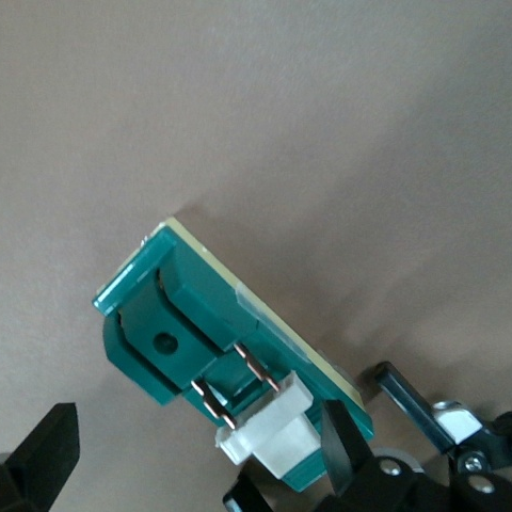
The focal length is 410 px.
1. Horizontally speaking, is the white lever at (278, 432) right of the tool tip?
Yes
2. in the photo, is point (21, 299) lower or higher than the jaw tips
Higher
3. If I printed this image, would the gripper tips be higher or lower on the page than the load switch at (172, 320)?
Lower
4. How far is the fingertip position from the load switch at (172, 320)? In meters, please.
0.048 meters
